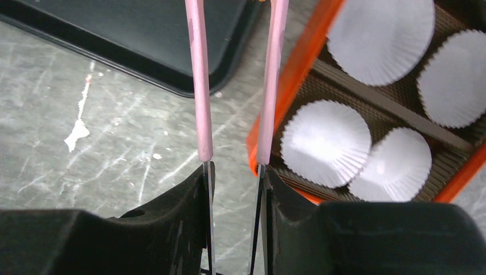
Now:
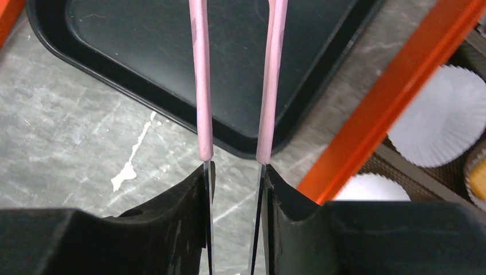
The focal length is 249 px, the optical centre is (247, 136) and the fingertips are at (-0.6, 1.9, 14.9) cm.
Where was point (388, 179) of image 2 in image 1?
[342, 104]
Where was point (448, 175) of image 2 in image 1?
[403, 94]
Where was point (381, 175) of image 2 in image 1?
[334, 101]
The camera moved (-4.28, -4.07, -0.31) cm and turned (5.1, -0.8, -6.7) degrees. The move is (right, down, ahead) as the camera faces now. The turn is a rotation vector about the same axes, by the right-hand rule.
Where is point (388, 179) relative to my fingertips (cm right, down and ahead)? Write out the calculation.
Match in image 1: (342, 104)
Lens distortion: small
Corrected for the turn = (342, 104) rotated by (-5.1, 0.8, 6.7) degrees = (347, 138)
Disparity in x = 347 - 388 = -41 px
Pixels from centre = 347 - 247 = 100 px
Depth = (focal length * move right - pixels from centre * move ahead) / disparity = (249 * (-4.28) - 100 * (-0.31)) / (-41) = (-1065.72 - (-31)) / (-41) = -1034.72 / (-41) = 25.2 cm
Right of the camera = (x - centre x) * depth / focal length = (388 - 247) * 25.2 / 249 = 14.3 cm
Down from the camera = (y - centre y) * depth / focal length = (179 - 136) * 25.2 / 249 = 4.4 cm
Offset = (right, down, depth) - fingertips = (14.3, 4.4, 25.2) - (-0.6, 1.9, 14.9) = (14.9, 2.5, 10.3) cm
Would closing now pinch that exact spot? no
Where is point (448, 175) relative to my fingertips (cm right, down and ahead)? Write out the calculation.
Match in image 1: (403, 94)
Lens distortion: small
Corrected for the turn = (403, 94) rotated by (-5.1, 0.8, 6.7) degrees = (409, 135)
Disparity in y = 135 - 175 = -40 px
Pixels from centre = 135 - 136 = -1 px
Depth = (focal length * move down - pixels from centre * move ahead) / disparity = (249 * (-4.07) - (-1) * (-0.31)) / (-40) = (-1013.43 - 0.31) / (-40) = -1013.74 / (-40) = 25.3 cm
Right of the camera ~ 20.7 cm
Down from the camera ~ 4.0 cm
Offset = (right, down, depth) - fingertips = (20.7, 4.0, 25.3) - (-0.6, 1.9, 14.9) = (21.3, 2.1, 10.4) cm
Would closing now pinch that exact spot? no
